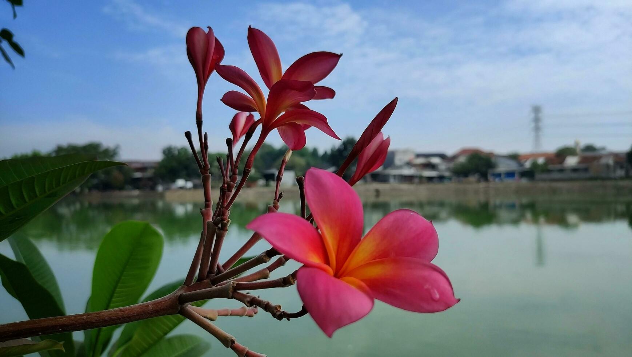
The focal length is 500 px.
### Looking at this photo, is the pink petal at [407, 283] or the brown branch at [225, 312] farther from where the picture was taken?
The brown branch is further.

### Looking at this photo, is the spot at [370, 151] or the spot at [295, 226] farther from where the picture was taken?
The spot at [370, 151] is further.

### What's the distance from my viewpoint to the pink frangipani flower at [356, 257]?
It's about 19.4 cm away.

### How far apart are the spot at [404, 296] and the pink petal at [407, 283] in real space, point to point?
Looks like 0.5 cm.

### Give the depth of the spot at [335, 233] relative to the camera.
About 19.1 cm from the camera.

### how far away is the spot at [404, 296] from the camera in this shot
Depth: 17.4 cm.

